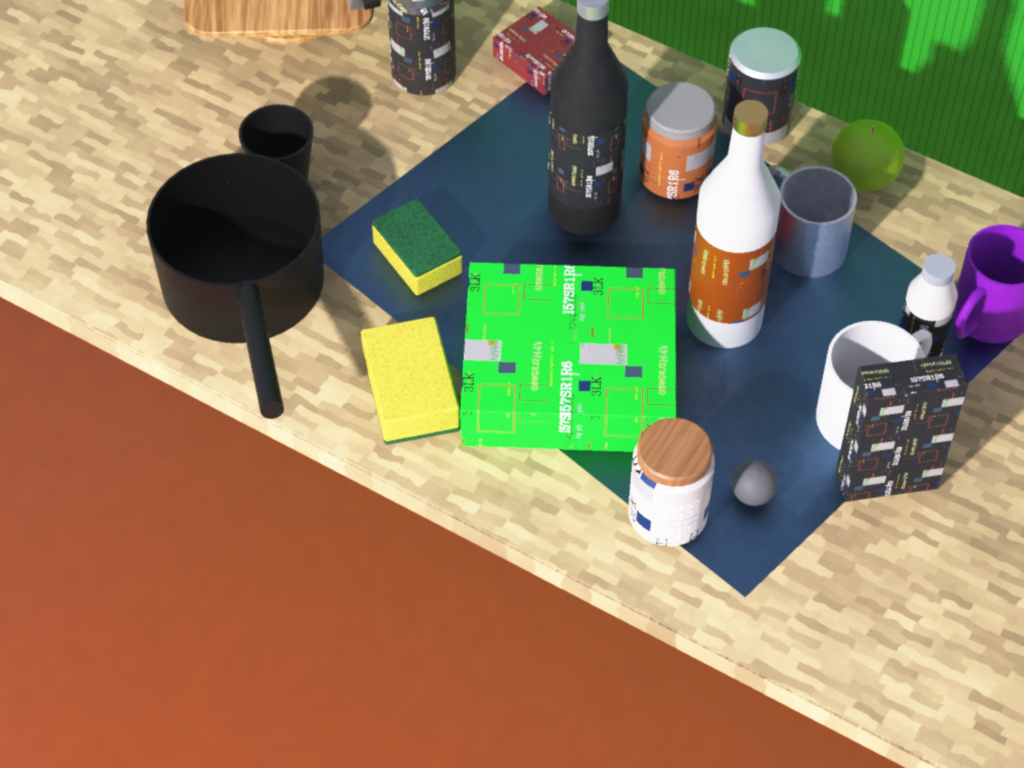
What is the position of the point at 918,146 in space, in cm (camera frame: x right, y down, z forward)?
(49.2, -28.7, 264.5)

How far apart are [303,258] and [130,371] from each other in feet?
4.040

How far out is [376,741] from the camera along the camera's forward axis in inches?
115.43

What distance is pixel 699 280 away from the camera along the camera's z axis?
6.916 ft

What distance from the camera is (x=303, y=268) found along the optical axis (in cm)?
213.1

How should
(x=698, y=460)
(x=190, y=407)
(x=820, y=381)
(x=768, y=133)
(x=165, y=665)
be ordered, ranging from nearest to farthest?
(x=698, y=460) < (x=820, y=381) < (x=768, y=133) < (x=165, y=665) < (x=190, y=407)

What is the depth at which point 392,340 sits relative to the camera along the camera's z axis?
2.124 metres

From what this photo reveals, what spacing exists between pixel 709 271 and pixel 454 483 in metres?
0.316

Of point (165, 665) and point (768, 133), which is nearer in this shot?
point (768, 133)

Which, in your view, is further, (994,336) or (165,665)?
(165,665)

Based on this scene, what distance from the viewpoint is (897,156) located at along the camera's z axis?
2.245 meters

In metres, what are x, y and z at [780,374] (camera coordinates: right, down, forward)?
(0.264, -0.009, 2.150)

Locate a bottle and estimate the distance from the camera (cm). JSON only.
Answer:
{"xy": [587, 127], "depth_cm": 212.1}

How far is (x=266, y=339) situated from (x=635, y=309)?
35.9cm

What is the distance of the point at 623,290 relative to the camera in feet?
7.004

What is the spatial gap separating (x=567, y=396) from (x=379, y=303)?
250 millimetres

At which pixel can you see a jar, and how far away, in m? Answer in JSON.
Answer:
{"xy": [677, 140], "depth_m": 2.208}

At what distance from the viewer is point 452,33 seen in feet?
7.592

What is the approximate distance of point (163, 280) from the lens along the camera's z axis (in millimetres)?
2144
